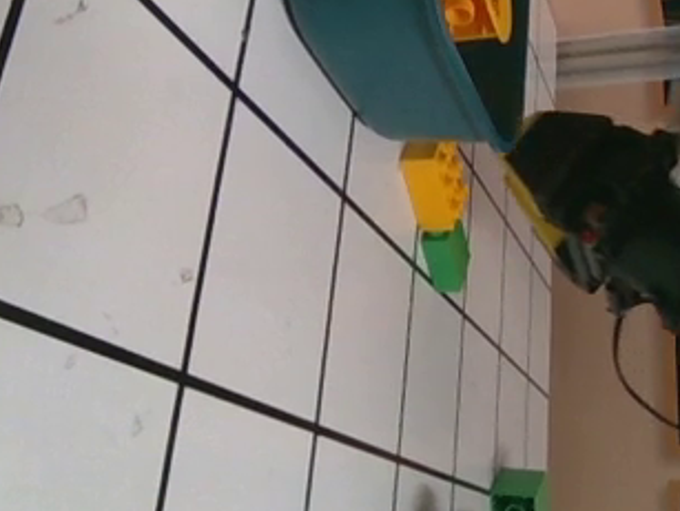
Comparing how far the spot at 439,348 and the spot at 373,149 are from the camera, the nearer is the spot at 373,149.
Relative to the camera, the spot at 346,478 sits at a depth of 15 in.
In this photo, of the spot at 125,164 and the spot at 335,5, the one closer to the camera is the spot at 125,164.
